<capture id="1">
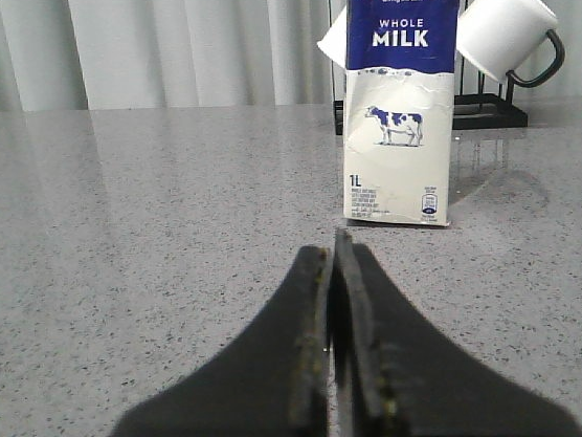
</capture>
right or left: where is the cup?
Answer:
right
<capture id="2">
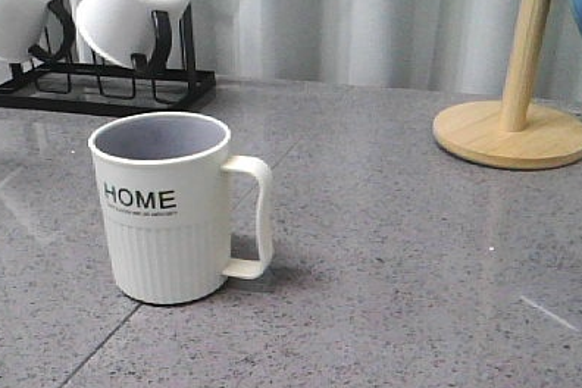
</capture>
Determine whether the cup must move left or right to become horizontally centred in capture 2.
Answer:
right
